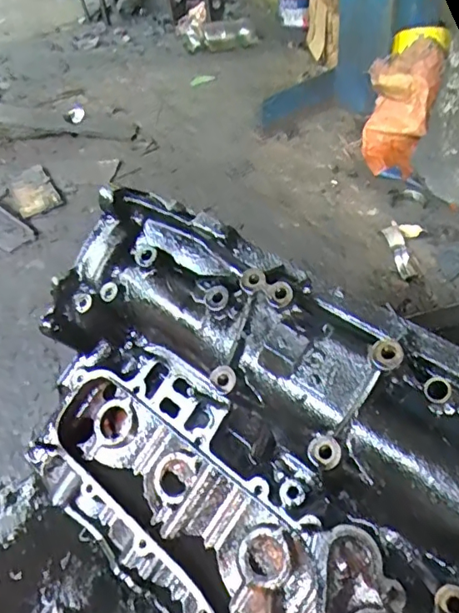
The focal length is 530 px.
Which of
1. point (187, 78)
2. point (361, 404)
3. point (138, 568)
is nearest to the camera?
point (361, 404)

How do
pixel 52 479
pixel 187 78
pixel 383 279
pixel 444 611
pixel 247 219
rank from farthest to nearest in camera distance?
pixel 187 78, pixel 247 219, pixel 383 279, pixel 52 479, pixel 444 611

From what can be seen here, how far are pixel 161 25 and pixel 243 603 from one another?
1.870 metres

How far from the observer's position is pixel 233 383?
433 mm

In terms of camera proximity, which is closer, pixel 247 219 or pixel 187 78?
pixel 247 219

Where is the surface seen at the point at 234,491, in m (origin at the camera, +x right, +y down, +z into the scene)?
(0.005, 0.172, 0.499)

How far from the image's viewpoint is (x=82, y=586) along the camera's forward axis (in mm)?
691

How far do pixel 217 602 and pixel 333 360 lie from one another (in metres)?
0.239

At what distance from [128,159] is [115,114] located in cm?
22.3

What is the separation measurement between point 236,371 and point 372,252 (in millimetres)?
704

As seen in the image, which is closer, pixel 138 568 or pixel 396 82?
pixel 138 568

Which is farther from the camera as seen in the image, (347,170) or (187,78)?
(187,78)

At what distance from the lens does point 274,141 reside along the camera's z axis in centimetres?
133.1

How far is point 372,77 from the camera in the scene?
125.3cm

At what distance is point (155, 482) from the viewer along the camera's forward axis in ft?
1.730

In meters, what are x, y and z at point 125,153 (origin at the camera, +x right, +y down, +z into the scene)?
(-0.270, -0.395, 1.383)

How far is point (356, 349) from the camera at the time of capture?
411 millimetres

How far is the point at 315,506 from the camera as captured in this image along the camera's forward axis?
447 mm

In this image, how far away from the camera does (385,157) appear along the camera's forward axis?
4.142ft

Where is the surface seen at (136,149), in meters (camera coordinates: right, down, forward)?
(-0.242, -0.407, 1.385)

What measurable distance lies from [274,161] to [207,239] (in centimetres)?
80.5

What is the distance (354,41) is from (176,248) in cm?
105.5

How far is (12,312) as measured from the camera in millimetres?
1065
